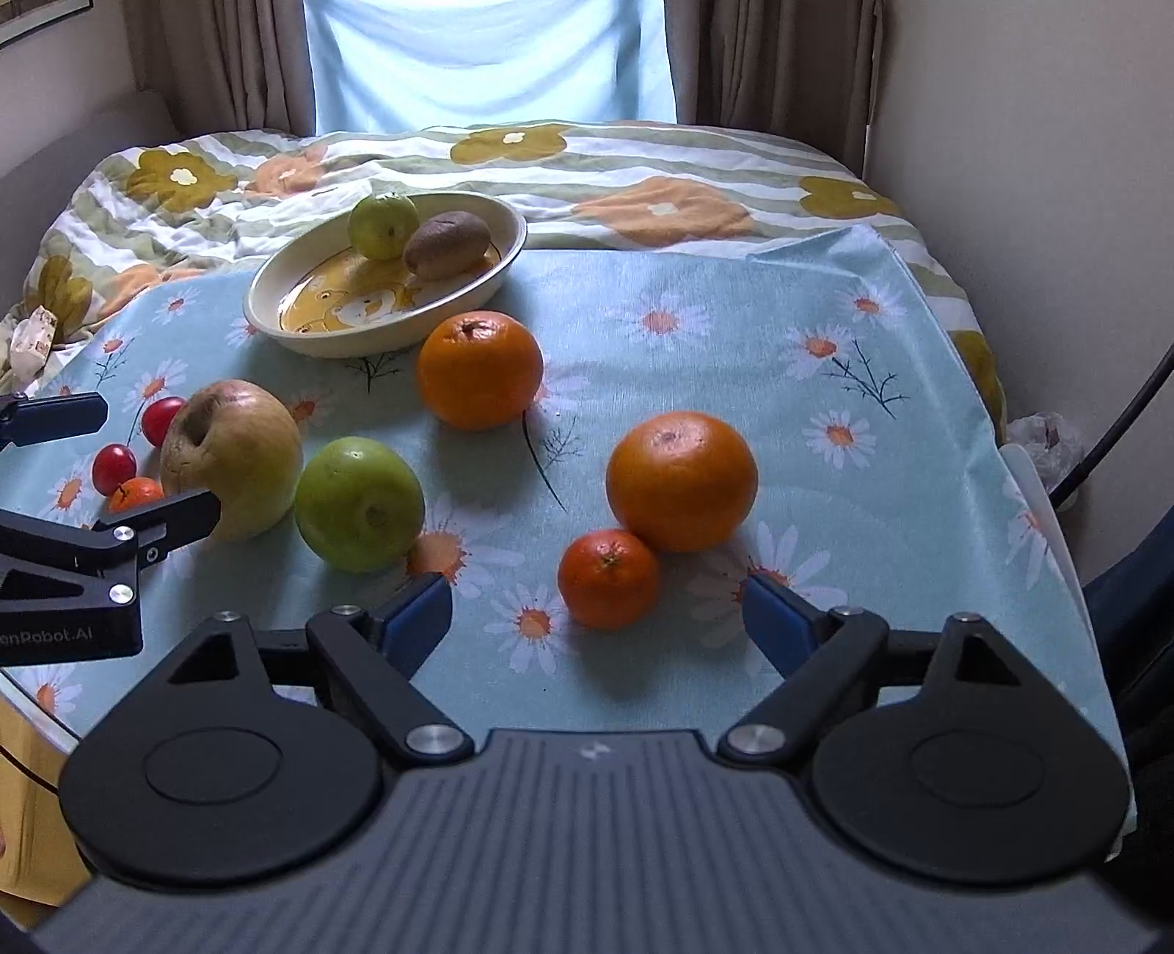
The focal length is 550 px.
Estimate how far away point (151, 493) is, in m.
0.212
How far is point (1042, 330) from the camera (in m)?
0.637
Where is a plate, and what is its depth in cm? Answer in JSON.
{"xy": [331, 342], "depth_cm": 27.2}
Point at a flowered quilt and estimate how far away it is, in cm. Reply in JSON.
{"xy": [661, 206], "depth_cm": 83.2}
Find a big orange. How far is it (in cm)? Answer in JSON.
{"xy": [683, 481], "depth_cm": 19.2}
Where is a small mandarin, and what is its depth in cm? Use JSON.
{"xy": [610, 578], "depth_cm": 18.4}
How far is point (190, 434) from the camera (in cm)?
19.5
